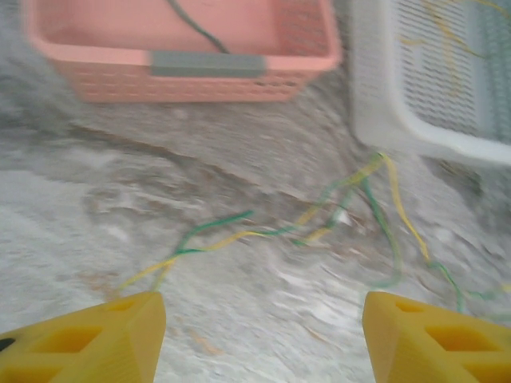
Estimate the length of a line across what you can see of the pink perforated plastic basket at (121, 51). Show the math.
Physical span ≈ 20.3 cm
Edges: (39, 51), (340, 51)
Apparent span = 340 − 39 = 301 px
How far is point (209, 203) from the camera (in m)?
0.27
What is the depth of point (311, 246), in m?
0.29
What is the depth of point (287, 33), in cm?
30.8
